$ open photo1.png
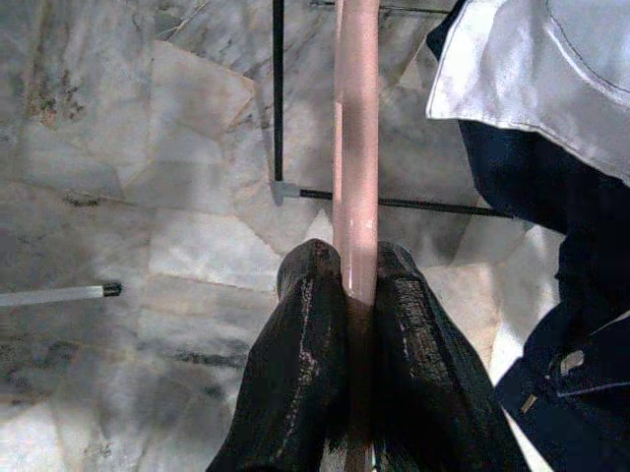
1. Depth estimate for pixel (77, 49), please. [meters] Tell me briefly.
Pixel (77, 49) lies at roughly 0.962 m from the camera.
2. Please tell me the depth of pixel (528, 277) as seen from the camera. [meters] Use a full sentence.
Relative to the camera, pixel (528, 277) sits at a depth of 0.802 m.
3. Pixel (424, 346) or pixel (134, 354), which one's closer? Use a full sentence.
When pixel (134, 354) and pixel (424, 346) are compared by distance to the camera, the closer is pixel (424, 346).
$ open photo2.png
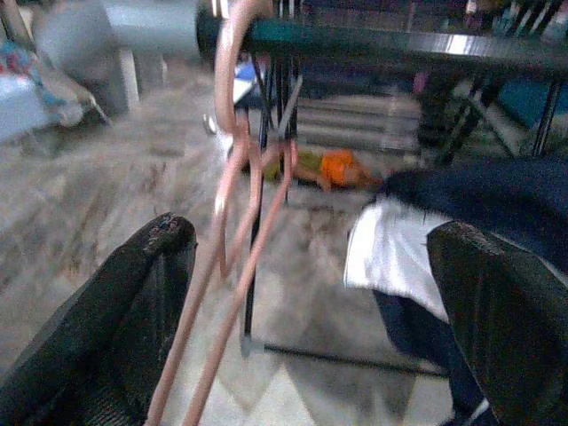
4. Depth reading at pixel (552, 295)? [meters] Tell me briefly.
The distance from the camera to pixel (552, 295) is 0.063 m.
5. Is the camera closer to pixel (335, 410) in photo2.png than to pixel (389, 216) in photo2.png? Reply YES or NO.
NO.
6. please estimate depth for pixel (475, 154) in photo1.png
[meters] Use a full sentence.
From the lens, pixel (475, 154) in photo1.png is about 0.340 m away.
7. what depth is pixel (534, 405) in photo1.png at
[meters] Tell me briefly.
Pixel (534, 405) in photo1.png sits 0.272 m from the camera.
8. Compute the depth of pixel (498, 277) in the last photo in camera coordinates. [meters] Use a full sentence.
The estimated depth of pixel (498, 277) in the last photo from the camera is 0.072 m.
